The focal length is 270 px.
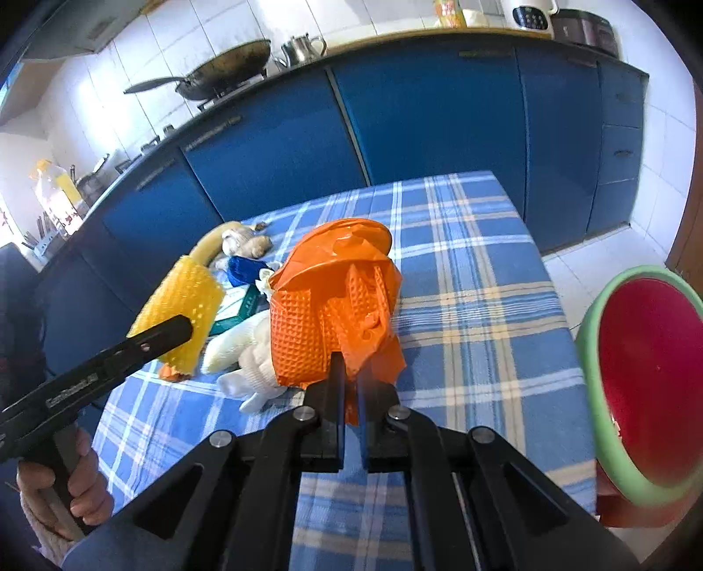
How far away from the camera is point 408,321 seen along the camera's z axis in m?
0.214

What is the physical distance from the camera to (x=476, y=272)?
223 millimetres

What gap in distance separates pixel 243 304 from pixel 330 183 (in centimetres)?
43.7

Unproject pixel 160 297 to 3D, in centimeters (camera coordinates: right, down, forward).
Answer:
(-13.2, 0.5, 15.4)

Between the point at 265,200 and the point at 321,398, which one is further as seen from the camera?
the point at 265,200

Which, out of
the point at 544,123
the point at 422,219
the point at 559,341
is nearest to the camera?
the point at 559,341

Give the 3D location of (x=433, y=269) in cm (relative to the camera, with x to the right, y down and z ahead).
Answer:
(7.8, -2.0, 24.3)

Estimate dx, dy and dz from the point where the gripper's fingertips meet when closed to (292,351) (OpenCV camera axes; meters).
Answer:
(-0.028, -0.007, -0.004)

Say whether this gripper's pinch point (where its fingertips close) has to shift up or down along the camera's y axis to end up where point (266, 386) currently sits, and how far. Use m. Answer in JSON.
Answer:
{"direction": "down", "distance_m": 0.032}

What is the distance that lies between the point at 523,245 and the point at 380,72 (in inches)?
18.53

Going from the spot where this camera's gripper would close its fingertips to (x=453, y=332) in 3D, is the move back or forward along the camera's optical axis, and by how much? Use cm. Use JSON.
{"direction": "forward", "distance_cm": 6.4}

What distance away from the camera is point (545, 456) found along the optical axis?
4.22 inches

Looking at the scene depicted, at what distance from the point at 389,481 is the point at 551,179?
89.8 centimetres

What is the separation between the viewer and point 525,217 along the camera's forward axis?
0.710 meters

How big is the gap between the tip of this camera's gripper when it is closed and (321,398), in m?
0.044

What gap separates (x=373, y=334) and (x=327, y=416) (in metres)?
0.050

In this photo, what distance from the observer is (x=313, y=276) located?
0.407 feet

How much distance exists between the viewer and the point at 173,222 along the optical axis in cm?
60.6

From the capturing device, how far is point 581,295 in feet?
2.238

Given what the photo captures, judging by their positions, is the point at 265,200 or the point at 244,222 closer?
the point at 244,222

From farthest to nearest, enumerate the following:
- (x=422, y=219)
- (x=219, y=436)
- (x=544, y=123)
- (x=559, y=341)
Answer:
1. (x=544, y=123)
2. (x=422, y=219)
3. (x=559, y=341)
4. (x=219, y=436)

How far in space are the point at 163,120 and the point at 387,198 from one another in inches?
43.69

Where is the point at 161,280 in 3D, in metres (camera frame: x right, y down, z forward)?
(-0.621, -0.032, 0.732)

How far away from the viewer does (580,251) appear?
2.584 ft

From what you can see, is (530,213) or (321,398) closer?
(321,398)

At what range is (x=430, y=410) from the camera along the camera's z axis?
15.9cm

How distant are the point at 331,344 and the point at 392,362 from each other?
0.040 m
